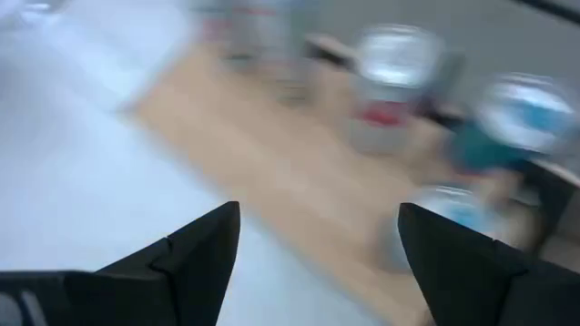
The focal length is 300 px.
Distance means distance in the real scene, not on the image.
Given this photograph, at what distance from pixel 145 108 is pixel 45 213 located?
192 mm

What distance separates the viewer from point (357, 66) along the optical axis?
21.4 cm

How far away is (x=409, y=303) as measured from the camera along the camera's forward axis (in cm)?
26.5

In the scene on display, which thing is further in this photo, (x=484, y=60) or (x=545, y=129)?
(x=484, y=60)

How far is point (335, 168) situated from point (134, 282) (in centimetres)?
28.0

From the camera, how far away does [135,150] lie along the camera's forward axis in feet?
1.31

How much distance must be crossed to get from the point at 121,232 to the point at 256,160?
19.4 centimetres

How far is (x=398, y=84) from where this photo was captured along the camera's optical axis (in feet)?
0.68

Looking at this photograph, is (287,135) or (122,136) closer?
(287,135)

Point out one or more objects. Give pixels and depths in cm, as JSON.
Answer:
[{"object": "blue cans", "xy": [526, 107], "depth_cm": 18.0}]

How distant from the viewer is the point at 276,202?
0.31 metres

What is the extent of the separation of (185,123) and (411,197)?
0.27 meters

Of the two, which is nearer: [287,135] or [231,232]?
[231,232]

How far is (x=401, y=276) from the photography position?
27.3cm

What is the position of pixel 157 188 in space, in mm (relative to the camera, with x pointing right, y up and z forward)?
(-169, -32, 379)

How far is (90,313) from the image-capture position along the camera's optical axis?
39 millimetres

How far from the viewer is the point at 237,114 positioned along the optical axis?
34.9 centimetres

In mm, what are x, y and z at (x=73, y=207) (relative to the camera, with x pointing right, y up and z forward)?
(-280, -57, 380)
